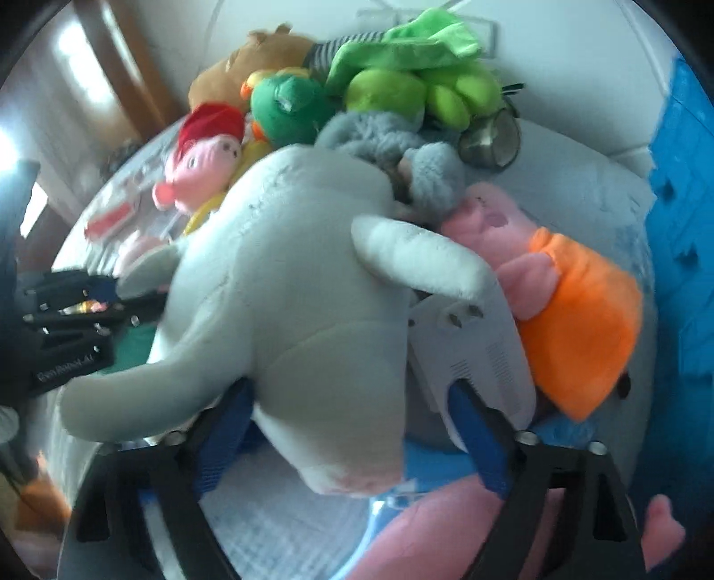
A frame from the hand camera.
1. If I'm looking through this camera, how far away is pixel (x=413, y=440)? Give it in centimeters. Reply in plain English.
In camera coordinates, pixel (x=413, y=440) has a depth of 16.6 cm.
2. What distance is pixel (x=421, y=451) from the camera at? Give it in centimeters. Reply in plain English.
In camera coordinates, pixel (x=421, y=451) has a depth of 16.1 cm.
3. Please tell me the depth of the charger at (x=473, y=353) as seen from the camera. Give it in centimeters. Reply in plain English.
The camera is separated from the charger at (x=473, y=353) by 14.2 cm.
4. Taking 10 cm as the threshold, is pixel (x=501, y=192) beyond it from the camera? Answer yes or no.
yes
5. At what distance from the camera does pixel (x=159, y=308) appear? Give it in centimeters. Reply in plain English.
The range from the camera to pixel (x=159, y=308) is 14.2 cm.
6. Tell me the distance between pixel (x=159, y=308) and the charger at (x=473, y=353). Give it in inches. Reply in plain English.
A straight line from pixel (x=159, y=308) to the charger at (x=473, y=353) would be 7.5 in long.
